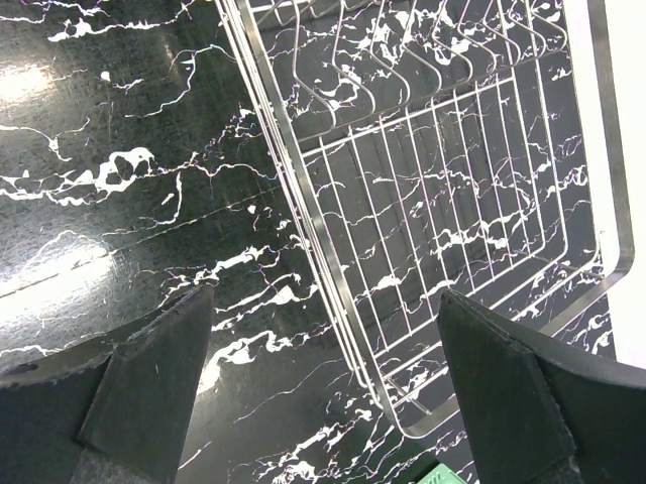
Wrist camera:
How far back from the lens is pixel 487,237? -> ~0.448 meters
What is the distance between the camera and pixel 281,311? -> ~0.345 meters
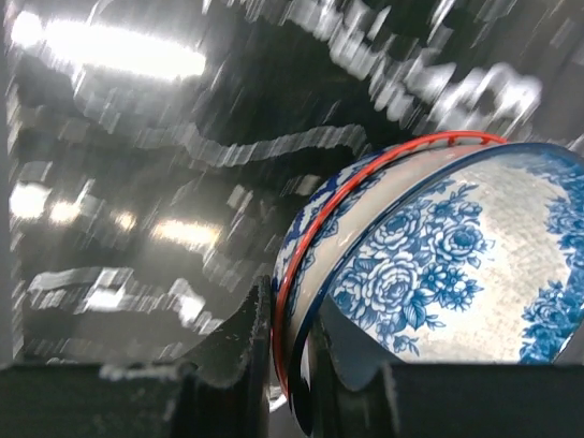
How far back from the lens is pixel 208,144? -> ~0.171 meters
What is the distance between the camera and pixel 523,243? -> ~0.157 meters
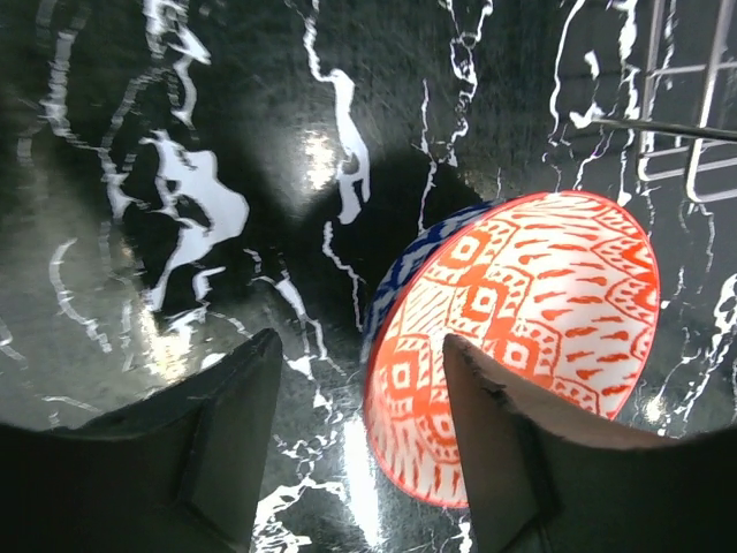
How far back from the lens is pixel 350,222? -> ~0.169 meters
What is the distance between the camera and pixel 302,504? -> ~0.210 meters
